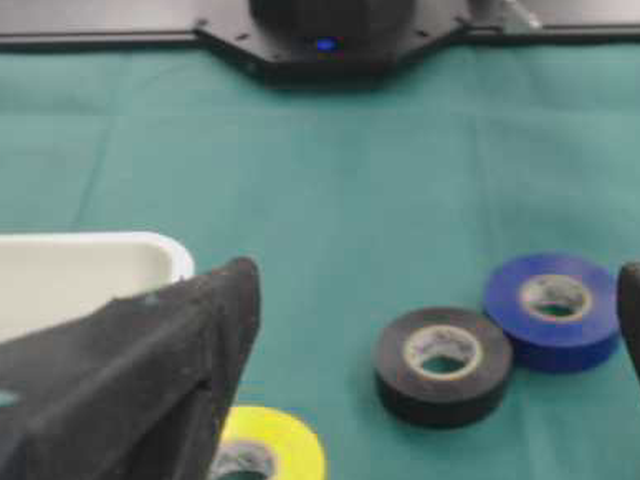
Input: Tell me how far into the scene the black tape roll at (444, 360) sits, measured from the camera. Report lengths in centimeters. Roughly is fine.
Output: 53 cm
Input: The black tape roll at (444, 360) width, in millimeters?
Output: 64 mm
